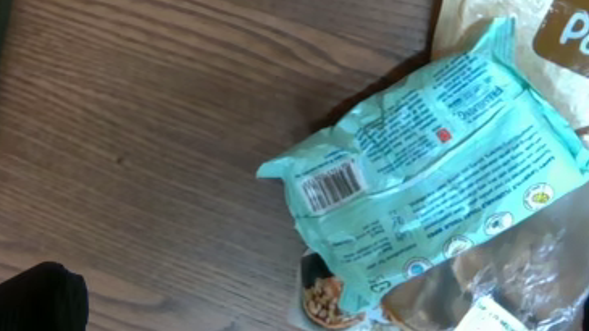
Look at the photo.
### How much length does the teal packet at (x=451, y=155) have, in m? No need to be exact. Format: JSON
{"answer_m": 0.11}

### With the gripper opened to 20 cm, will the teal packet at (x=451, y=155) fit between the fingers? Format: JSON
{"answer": true}

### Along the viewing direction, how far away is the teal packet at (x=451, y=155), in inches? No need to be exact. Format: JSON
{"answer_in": 8}

